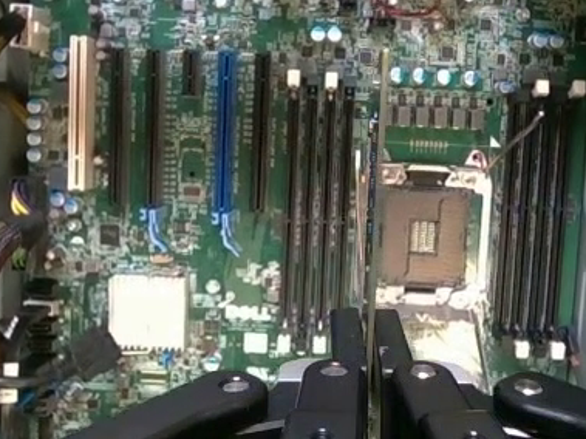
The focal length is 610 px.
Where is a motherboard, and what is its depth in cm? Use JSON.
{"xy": [263, 156], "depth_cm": 34.5}
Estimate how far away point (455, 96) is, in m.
0.35
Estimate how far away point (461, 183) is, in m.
0.35
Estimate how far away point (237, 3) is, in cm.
34.6
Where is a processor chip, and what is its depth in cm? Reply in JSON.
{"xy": [425, 220], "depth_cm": 35.2}
